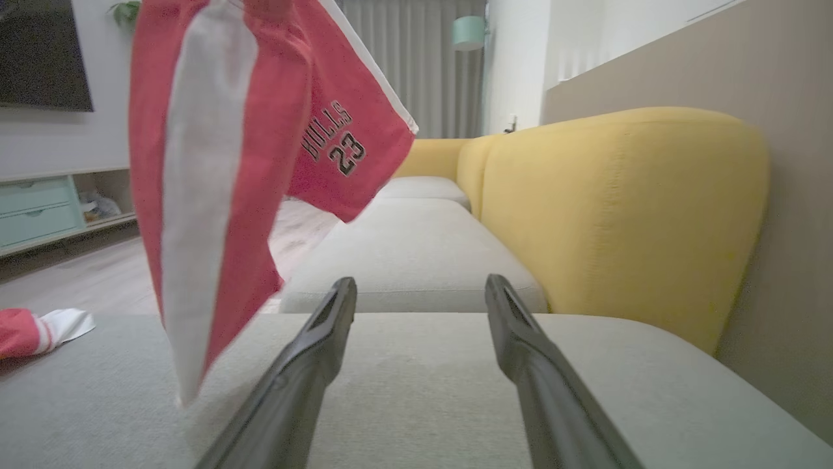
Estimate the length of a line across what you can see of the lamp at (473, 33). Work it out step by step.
Actual size ≈ 27.6 cm
Edges: (452, 33), (485, 33)
Size in pixels = 485 - 452 = 33 px
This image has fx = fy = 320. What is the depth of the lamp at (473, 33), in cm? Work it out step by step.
Depth = focal length · actual size / size in pixels = 320 · 27.6 / 33 = 267.6 cm
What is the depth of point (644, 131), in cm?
50.8
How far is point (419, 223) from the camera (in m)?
1.048
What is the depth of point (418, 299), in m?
0.645
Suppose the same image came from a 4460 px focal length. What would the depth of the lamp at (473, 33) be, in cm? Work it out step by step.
Depth = focal length · actual size / size in pixels = 4460 · 27.6 / 33 = 3730.2 cm
